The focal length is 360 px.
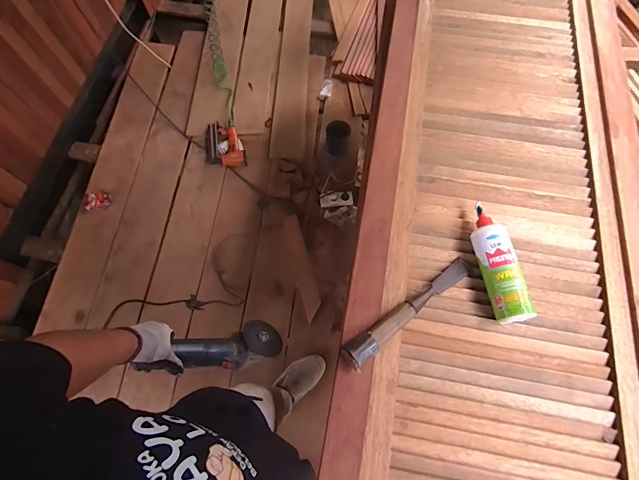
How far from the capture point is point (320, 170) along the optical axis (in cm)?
160.4

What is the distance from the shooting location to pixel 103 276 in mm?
1460

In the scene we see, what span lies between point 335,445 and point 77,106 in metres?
1.776

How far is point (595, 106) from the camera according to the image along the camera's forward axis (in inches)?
34.33

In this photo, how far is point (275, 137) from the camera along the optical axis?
1675 mm

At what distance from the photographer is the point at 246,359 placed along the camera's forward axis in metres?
0.767

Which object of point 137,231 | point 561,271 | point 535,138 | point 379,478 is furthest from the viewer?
point 137,231

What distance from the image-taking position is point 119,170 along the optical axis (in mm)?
1635

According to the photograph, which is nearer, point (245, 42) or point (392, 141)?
point (392, 141)

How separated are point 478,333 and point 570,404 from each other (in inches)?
7.31

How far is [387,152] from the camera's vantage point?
2.665ft

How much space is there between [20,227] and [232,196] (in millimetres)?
864

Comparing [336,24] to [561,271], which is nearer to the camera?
[561,271]

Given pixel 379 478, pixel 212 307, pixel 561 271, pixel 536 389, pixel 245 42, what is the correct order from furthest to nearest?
pixel 245 42
pixel 212 307
pixel 561 271
pixel 536 389
pixel 379 478

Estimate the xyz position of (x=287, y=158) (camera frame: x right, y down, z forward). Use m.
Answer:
(-0.144, -0.371, 1.636)

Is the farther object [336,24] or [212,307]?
[336,24]

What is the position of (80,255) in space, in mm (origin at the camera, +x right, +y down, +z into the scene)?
(-992, 64, 1498)

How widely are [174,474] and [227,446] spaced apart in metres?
0.068

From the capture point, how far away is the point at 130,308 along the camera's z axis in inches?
53.73

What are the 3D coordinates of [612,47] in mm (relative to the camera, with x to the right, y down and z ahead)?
(766, -504, 942)

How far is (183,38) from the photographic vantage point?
1885 millimetres

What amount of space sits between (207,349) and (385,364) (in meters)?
0.351

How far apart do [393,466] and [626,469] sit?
377 mm
